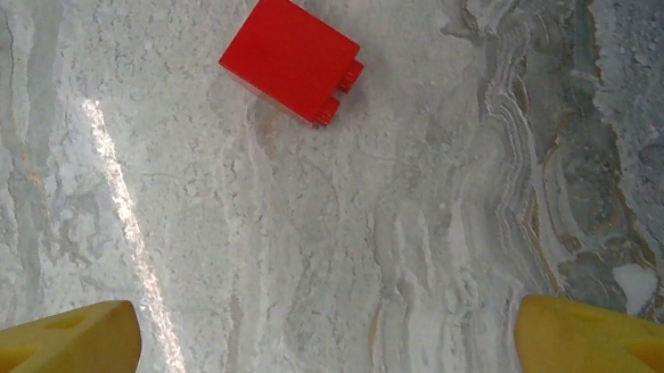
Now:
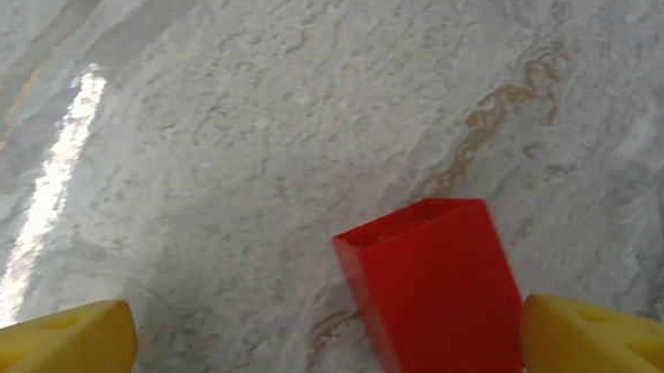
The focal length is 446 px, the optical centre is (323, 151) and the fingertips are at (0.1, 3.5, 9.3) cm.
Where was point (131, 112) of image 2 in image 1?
[75, 90]
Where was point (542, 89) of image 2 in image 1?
out of view
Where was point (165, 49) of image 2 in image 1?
[66, 44]
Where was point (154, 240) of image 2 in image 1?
[138, 147]
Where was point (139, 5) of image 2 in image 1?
[34, 30]
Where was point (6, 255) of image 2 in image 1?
[70, 205]
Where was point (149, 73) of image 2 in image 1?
[68, 62]
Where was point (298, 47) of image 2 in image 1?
out of view
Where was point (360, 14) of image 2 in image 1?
out of view
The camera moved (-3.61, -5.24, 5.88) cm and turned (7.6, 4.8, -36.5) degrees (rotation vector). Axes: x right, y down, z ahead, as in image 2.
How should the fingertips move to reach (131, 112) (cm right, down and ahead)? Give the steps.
In image 1: (75, 90)
Lens distortion: small
With the camera's turn undone = (75, 90) rotated by (-7.6, -4.8, 36.5) degrees = (105, -4)
Parallax in y = -4 - 112 = -116 px
Pixels from centre = -4 - 151 = -155 px
Depth = (focal length * move down - pixels from centre * move ahead) / parallax = (446 * (-5.24) - (-155) * 5.88) / (-116) = (-2337.04 - (-911.4)) / (-116) = -1425.64 / (-116) = 12.3 cm
Right of the camera = (x - centre x) * depth / focal length = (131 - 323) * 12.3 / 446 = -5.3 cm
Down from the camera = (y - centre y) * depth / focal length = (112 - 151) * 12.3 / 446 = -1.1 cm
Offset = (right, down, depth) - fingertips = (-5.3, -1.1, 12.3) - (0.1, 3.5, 9.3) = (-5.4, -4.6, 3.0) cm
If I closed now, would that point be between the fingertips? no
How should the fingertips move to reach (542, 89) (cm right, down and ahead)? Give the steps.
In image 1: out of view, so can't triangulate
Estimated depth: about 14.0 cm
Right of the camera = (x - centre x) * depth / focal length = (542 - 323) * 14.0 / 446 = 6.9 cm
Down from the camera = (y - centre y) * depth / focal length = (89 - 151) * 14.0 / 446 = -1.9 cm
Offset = (right, down, depth) - fingertips = (6.9, -1.9, 14.0) - (0.1, 3.5, 9.3) = (6.8, -5.4, 4.7) cm
If I closed now, would that point be between the fingertips? no
